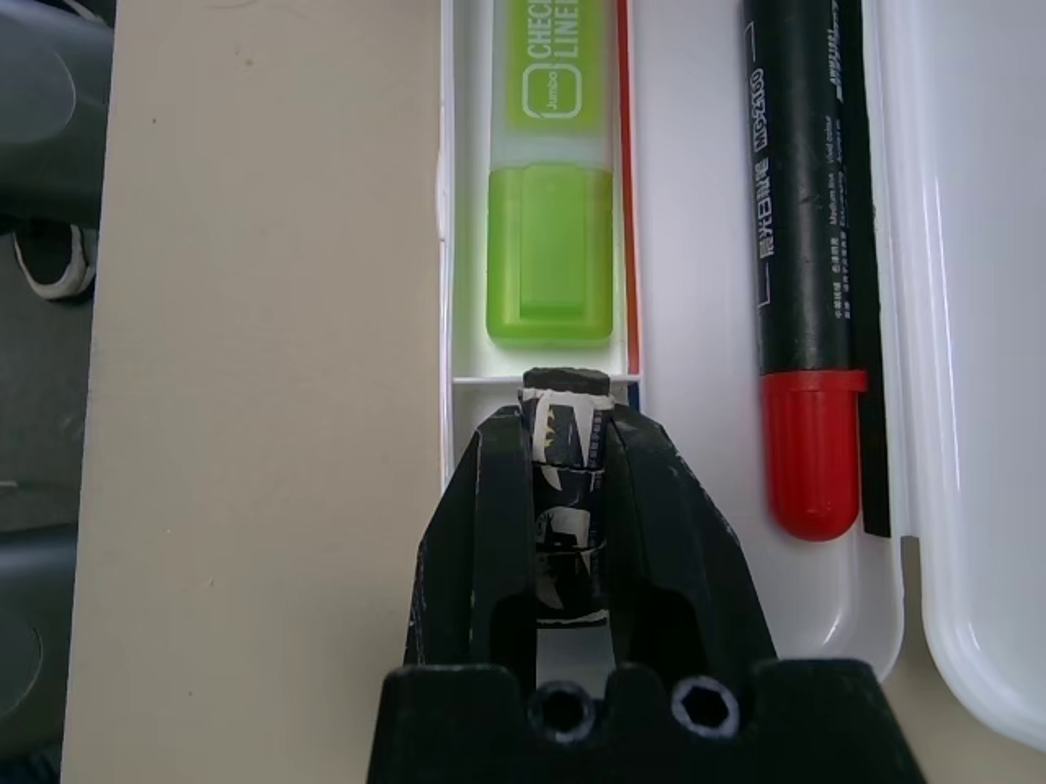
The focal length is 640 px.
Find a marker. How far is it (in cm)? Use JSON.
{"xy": [811, 383], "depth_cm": 12.3}
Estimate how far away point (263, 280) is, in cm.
13.6
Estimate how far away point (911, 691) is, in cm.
12.9
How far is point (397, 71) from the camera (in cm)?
14.2
